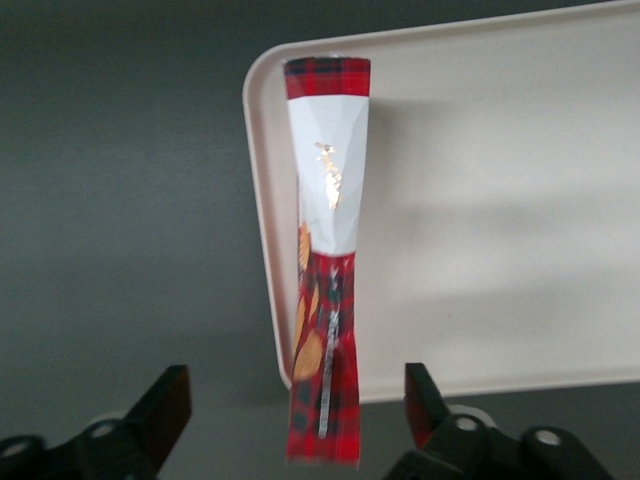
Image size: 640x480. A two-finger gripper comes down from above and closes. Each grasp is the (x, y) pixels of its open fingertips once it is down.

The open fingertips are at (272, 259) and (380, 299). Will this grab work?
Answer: Yes

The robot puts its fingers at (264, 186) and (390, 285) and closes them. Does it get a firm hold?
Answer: Yes

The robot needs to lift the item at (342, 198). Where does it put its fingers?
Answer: [[281, 267], [373, 268]]

